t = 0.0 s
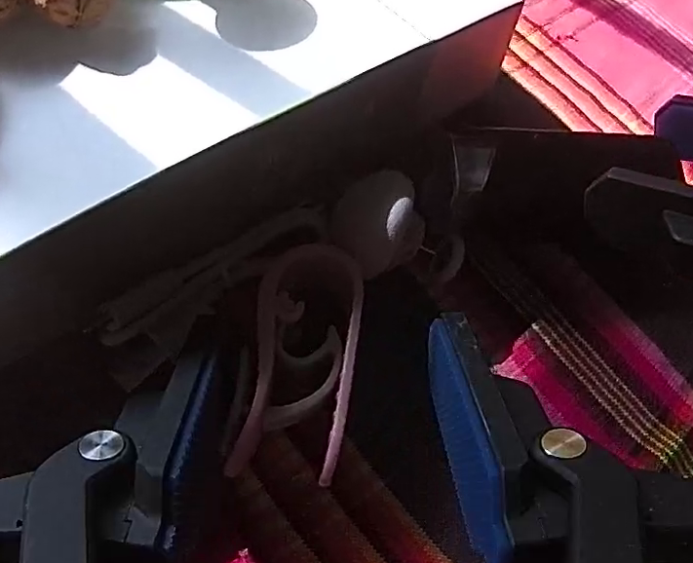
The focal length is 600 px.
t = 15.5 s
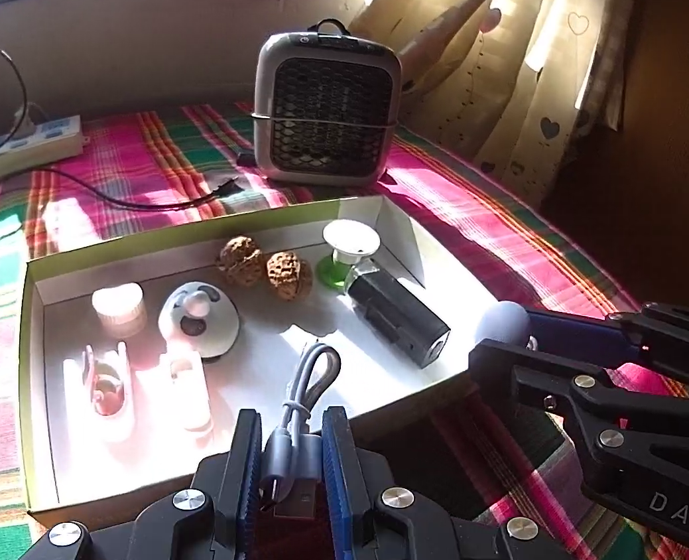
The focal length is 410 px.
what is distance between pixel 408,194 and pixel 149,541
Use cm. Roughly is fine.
36 cm.
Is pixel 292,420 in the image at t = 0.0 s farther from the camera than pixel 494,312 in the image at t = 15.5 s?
No.
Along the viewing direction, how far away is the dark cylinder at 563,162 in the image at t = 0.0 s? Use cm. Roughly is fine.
13 cm.
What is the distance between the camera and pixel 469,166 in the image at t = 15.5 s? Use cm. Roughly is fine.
49 cm.
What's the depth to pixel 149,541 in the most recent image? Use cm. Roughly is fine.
6 cm.
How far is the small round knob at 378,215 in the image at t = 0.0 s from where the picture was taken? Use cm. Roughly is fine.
13 cm.
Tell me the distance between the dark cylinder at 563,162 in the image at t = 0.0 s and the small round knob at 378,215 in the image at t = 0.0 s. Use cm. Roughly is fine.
5 cm.
